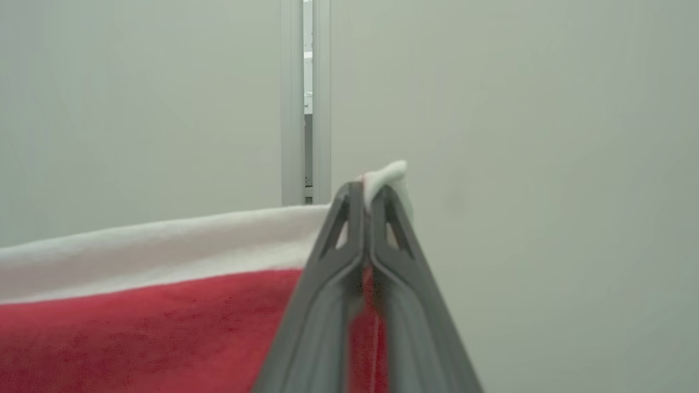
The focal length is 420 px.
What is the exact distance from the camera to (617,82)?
59.4 cm

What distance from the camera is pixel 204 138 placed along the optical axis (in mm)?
702

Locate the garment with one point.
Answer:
[66,358]

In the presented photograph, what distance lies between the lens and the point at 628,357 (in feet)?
2.000

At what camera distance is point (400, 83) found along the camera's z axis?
2.134 ft

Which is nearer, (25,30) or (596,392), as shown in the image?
(596,392)

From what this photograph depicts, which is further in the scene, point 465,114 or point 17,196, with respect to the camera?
point 17,196

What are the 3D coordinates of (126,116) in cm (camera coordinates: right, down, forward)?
(-38.4, -13.8, 71.8)

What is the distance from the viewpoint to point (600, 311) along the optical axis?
61.8 centimetres

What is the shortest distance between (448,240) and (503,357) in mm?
188

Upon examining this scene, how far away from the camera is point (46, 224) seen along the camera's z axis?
2.544 feet

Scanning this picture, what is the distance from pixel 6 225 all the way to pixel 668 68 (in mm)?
1151

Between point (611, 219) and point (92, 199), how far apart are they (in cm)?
85.4

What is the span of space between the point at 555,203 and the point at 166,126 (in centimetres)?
63.7

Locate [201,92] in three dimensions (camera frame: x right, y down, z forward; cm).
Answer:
(-24.7, -17.3, 69.2)

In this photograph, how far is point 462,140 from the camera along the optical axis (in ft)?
2.098

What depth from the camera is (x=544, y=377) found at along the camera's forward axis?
0.631 metres

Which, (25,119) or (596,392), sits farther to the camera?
(25,119)
